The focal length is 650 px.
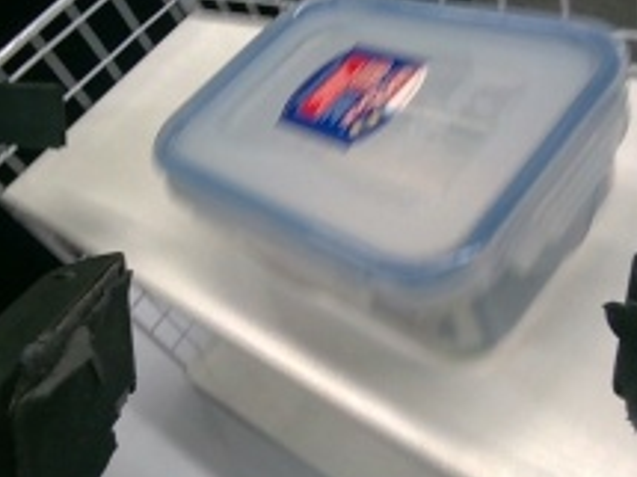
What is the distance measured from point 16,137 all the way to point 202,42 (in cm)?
14.4

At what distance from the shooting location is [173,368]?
0.483 metres

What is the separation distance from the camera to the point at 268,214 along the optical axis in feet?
0.592

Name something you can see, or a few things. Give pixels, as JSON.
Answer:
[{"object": "container", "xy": [404, 152]}]

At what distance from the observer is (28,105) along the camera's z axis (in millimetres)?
240

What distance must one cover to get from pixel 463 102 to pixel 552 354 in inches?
2.96

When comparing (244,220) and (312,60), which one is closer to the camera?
(244,220)

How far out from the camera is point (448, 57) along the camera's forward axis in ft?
0.640

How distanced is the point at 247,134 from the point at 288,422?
0.254m

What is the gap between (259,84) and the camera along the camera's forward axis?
21.8cm

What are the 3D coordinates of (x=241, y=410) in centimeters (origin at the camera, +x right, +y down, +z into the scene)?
(-5.1, 11.4, 42.6)

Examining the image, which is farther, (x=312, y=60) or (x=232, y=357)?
(x=232, y=357)

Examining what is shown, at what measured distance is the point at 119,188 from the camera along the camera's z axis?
301mm

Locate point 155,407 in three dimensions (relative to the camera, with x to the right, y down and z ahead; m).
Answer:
(-0.119, 0.123, 0.466)

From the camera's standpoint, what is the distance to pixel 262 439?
16.47 inches

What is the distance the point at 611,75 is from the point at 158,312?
0.427m

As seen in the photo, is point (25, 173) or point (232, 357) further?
point (232, 357)

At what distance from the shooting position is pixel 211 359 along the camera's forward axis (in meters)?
0.462
